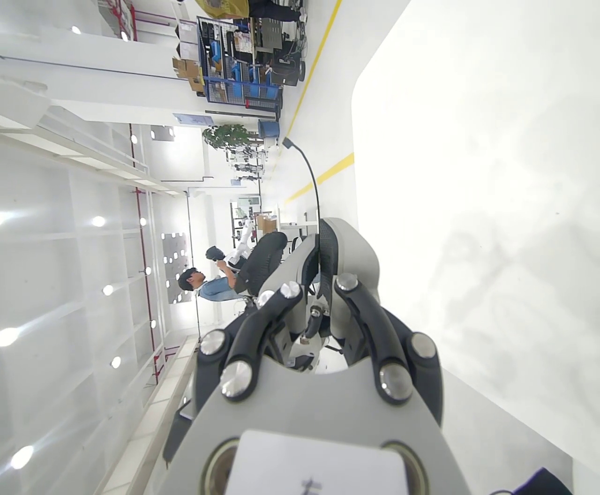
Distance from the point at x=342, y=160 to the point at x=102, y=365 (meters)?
5.769 meters.
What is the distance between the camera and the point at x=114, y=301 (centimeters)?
448.5 centimeters.
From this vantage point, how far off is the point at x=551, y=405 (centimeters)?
20.3 centimeters.
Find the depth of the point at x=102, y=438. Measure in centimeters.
370.9 centimeters.
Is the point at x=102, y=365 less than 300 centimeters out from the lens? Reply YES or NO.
NO.
